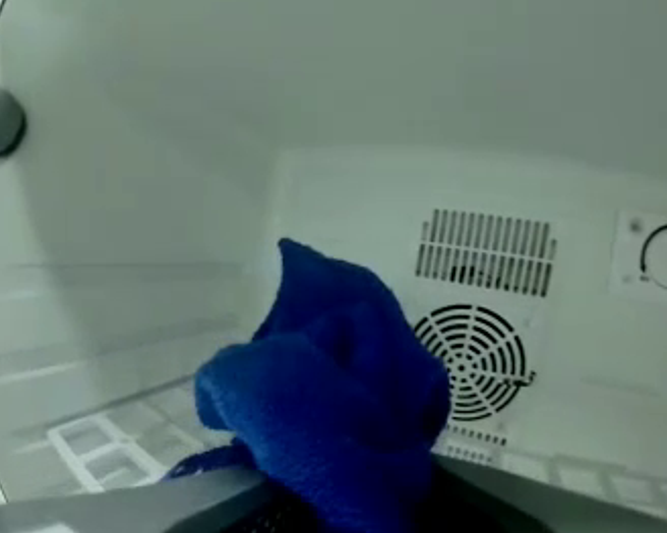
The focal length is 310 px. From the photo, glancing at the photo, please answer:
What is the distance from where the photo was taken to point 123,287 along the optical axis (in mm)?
161

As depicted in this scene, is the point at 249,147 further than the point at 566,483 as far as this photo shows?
Yes

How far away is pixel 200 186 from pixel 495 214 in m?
0.19

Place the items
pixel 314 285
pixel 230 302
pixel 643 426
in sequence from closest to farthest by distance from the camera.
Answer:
1. pixel 314 285
2. pixel 643 426
3. pixel 230 302

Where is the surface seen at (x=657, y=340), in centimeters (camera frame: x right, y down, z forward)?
(19.8, 4.1, 12.5)

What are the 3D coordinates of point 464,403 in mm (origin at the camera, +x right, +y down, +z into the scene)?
(85, 89, 177)

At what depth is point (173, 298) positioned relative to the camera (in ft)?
0.63

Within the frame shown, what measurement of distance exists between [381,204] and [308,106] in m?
0.08

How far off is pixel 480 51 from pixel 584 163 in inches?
4.34

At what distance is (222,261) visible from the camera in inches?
8.89

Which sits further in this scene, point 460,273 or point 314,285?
point 460,273

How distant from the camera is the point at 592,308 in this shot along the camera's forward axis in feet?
0.49

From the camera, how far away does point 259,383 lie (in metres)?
0.06

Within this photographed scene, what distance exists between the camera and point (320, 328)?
0.276 feet

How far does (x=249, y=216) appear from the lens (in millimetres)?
241

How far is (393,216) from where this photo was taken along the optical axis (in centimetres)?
21.2

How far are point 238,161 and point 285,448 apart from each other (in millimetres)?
208

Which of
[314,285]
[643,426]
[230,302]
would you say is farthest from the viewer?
[230,302]

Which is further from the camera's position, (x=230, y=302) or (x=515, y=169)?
(x=230, y=302)

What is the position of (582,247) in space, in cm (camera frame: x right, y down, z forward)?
(15.1, -1.5, 15.3)

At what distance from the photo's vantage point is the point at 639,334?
13.2 cm

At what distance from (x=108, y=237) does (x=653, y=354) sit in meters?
0.33

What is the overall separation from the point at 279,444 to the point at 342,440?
14mm
